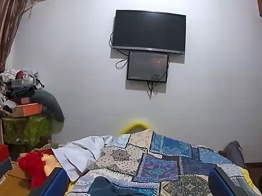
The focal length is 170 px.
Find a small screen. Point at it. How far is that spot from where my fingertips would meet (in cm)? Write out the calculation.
Where the fingertips would meet: pixel (137, 165), depth ≈ 13.1 cm
Small screen: pixel (147, 66), depth ≈ 162.8 cm
Ahead = object depth − fingertip depth = 162.8 − 13.1 = 149.7 cm
Right of the fingertips ≈ 9.4 cm
Down from the fingertips ≈ -57.3 cm
Straight-line distance = √(ahead² + right² + down²) = √(149.7² + 9.4² + (-57.3)²) = 160.6 cm
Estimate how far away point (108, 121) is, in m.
1.83
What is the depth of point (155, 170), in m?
0.84
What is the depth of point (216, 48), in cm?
162.9
